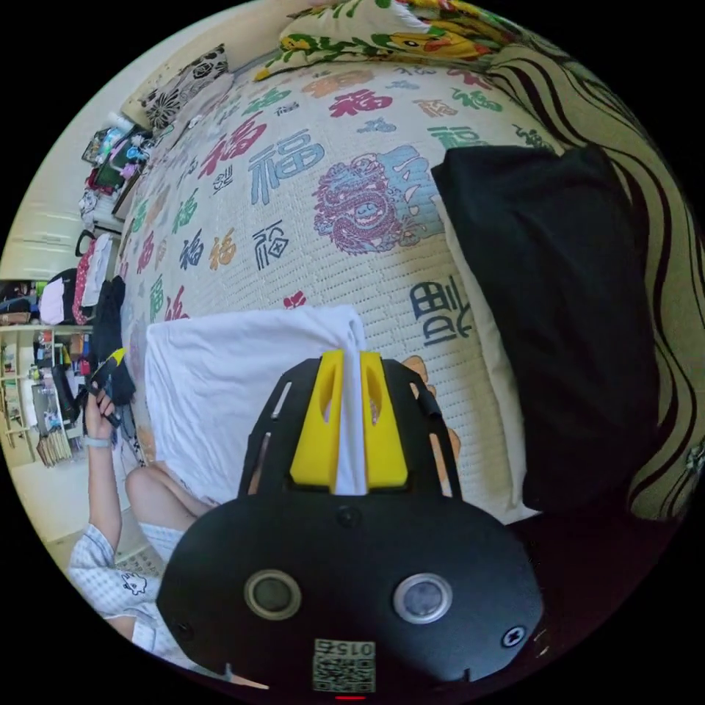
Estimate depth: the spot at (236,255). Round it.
23 centimetres
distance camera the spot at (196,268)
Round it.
25 centimetres
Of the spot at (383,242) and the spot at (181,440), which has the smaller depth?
the spot at (383,242)
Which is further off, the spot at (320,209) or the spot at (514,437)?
the spot at (320,209)
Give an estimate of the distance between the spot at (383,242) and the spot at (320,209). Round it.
9 centimetres
